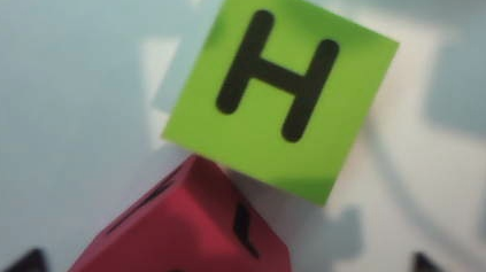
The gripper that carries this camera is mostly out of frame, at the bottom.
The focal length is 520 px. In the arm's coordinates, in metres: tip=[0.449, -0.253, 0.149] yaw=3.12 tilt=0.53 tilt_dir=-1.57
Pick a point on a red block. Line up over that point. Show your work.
Red block: at (190, 264)
Going straight down, the gripper lands at: (255, 169)
Error right in the image ≈ -0.015 m
Error up in the image ≈ -0.017 m
Image right, in the arm's axes = (cos(yaw), sin(yaw)) = (cos(3.12), sin(3.12)) = (-1.000, 0.022)
Image up, in the arm's axes = (-sin(yaw), cos(yaw)) = (-0.022, -1.000)
Move = error right · image right + error up · image up = -0.015 · (-1.000, 0.022) + (-0.017) · (-0.022, -1.000) = (0.015, 0.017) m
Goal = tip + move = (0.449, -0.253) + (0.015, 0.017) = (0.464, -0.236) m
Distance to move = √(0.015² + 0.017²) = 0.023 m
Lined up before moving (within 0.02 m)? 0.023 ≥ 0.02, so no
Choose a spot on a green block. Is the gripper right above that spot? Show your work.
Green block: at (286, 77)
Going straight down, the gripper lands at: (255, 169)
Error right in the image ≈ 0.011 m
Error up in the image ≈ 0.035 m
Image right, in the arm's axes = (cos(yaw), sin(yaw)) = (cos(3.12), sin(3.12)) = (-1.000, 0.022)
Image up, in the arm's axes = (-sin(yaw), cos(yaw)) = (-0.022, -1.000)
Move = error right · image right + error up · image up = 0.011 · (-1.000, 0.022) + 0.035 · (-0.022, -1.000) = (-0.012, -0.035) m
Goal = tip + move = (0.449, -0.253) + (-0.012, -0.035) = (0.437, -0.288) m
Distance to move = √((-0.012)² + (-0.035)²) = 0.037 m
Lined up (within 0.02 m)? 0.037 ≥ 0.02, so no
